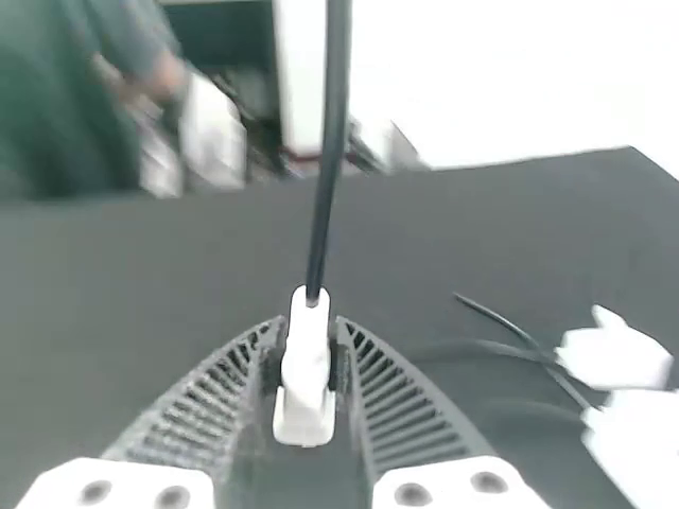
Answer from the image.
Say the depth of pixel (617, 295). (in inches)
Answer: 14.4in
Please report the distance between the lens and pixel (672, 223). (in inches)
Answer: 16.8in
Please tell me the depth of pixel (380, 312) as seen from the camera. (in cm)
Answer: 36.4cm
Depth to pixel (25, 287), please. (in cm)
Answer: 40.2cm
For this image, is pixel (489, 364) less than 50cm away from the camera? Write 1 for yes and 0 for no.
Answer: 1
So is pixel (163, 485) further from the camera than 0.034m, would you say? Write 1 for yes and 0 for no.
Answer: 1
